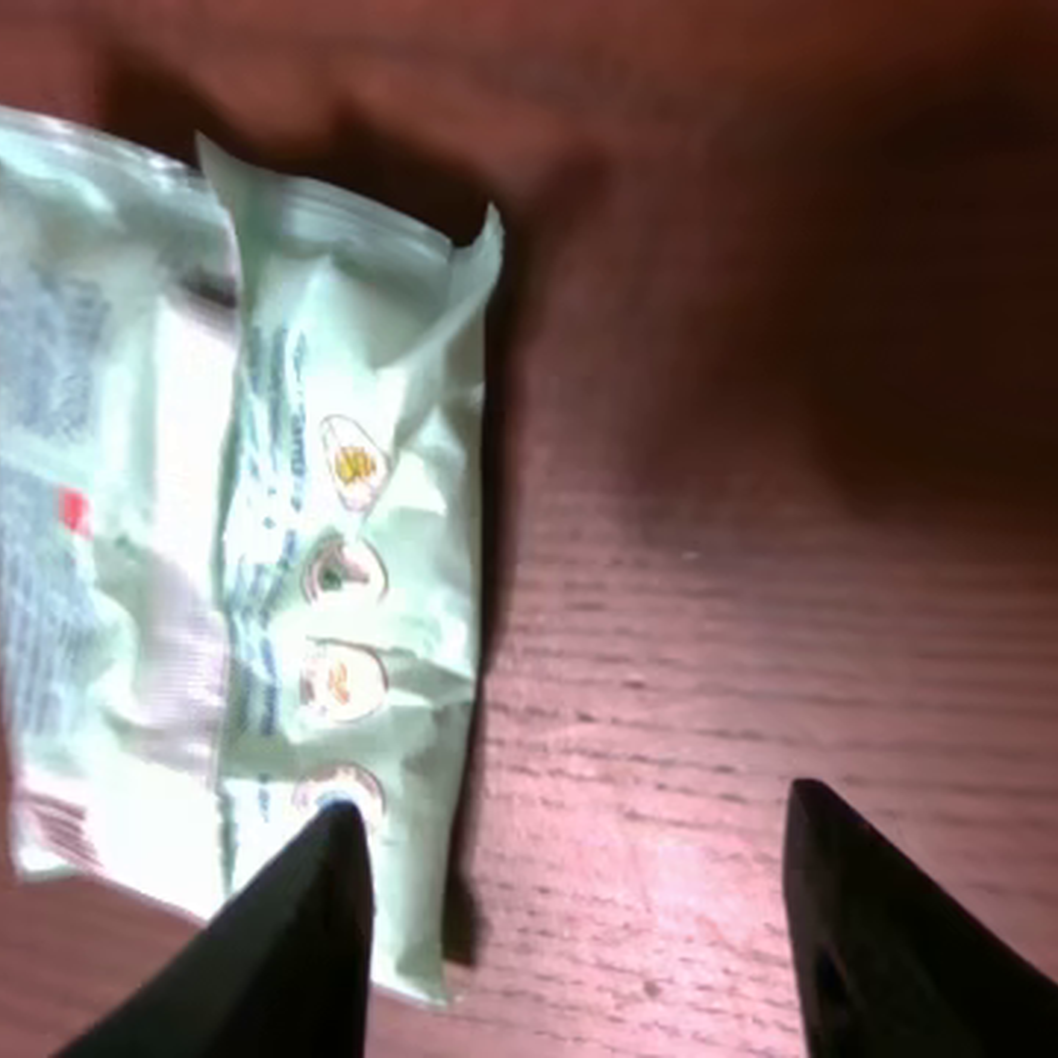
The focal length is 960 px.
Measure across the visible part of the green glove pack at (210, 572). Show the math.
Physical size ≈ 11.0 cm
Opposite edges: (191, 916), (233, 159)
Size in the image = √((233 - 191)² + (916 - 159)²) = 758 px
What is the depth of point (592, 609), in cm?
14.3
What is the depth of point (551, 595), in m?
0.144
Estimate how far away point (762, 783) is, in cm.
14.2
